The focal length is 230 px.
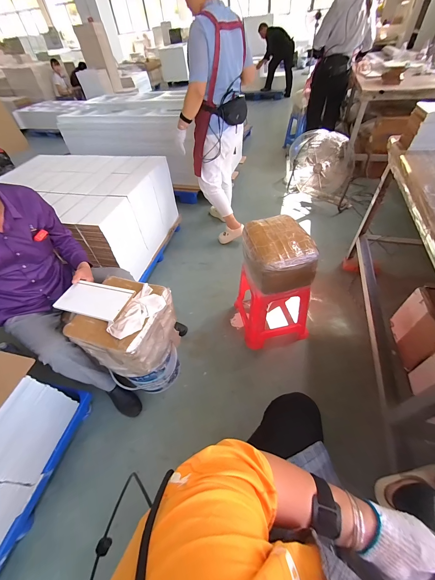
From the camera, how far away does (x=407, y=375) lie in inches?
48.37

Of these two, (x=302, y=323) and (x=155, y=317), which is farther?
(x=302, y=323)

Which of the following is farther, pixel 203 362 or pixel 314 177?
pixel 314 177

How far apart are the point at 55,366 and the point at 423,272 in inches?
76.78

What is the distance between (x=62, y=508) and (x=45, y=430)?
412 millimetres

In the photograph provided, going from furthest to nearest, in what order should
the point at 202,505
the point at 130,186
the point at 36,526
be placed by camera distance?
the point at 130,186
the point at 36,526
the point at 202,505

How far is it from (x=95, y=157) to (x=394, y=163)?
6.955 ft

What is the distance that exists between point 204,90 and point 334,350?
1707mm

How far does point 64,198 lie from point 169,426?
1.486 meters

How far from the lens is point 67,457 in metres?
1.133

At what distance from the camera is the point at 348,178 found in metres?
2.266

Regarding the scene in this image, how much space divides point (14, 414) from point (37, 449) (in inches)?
9.05

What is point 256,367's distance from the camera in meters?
1.348

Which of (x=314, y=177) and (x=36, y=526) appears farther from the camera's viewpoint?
(x=314, y=177)

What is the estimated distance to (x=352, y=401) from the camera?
118.7cm

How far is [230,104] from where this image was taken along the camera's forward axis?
1594 mm

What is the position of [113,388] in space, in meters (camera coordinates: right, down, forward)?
(-0.497, 0.468, 1.103)

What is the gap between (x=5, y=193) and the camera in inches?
33.58

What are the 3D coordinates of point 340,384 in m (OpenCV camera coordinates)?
(0.658, 0.507, 1.240)

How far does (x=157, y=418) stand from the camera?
117.0cm

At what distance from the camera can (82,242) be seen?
4.241 feet

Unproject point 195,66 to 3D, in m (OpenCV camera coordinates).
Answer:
(-0.124, -1.270, 1.314)

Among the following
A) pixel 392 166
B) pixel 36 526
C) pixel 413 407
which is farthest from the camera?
pixel 392 166
